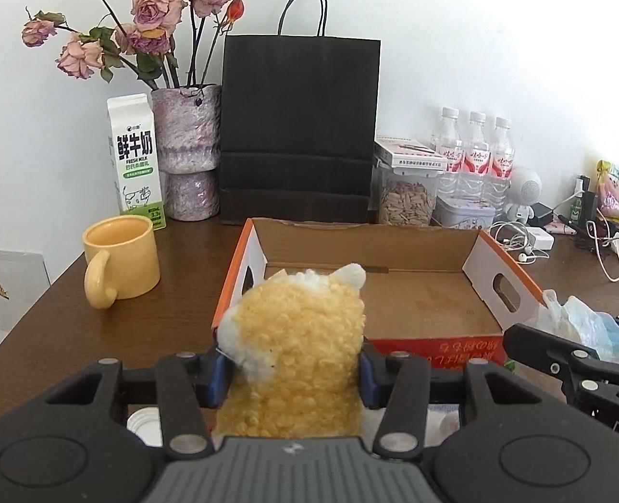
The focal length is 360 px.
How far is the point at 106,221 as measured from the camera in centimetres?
42.3

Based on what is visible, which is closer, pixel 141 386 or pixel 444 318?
pixel 141 386

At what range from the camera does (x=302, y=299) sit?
0.383 ft

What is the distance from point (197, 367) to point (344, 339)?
4.7 centimetres

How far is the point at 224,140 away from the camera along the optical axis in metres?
0.56

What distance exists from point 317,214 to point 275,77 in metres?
0.24

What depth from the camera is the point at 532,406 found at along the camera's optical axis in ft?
0.21

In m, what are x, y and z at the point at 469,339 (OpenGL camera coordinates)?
(0.132, -0.072, -0.268)

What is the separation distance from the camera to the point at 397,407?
0.07 meters

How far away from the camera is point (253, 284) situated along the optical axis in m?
0.40

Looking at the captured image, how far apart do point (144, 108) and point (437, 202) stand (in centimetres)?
53.7

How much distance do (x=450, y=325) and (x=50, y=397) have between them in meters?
0.40

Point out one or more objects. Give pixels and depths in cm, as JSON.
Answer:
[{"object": "wooden table", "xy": [55, 328], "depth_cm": 33.5}, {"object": "cardboard box", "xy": [392, 309], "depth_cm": 41.7}, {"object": "yellow plush toy", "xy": [296, 338], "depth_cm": 10.9}, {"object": "yellow mug", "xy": [123, 261], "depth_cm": 37.8}]

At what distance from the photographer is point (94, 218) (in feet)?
2.40

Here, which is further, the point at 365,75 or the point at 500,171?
the point at 500,171

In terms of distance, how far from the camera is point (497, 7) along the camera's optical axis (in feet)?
1.75

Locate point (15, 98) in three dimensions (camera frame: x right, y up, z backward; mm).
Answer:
(-702, 372, -587)

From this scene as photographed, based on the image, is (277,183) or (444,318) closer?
(444,318)
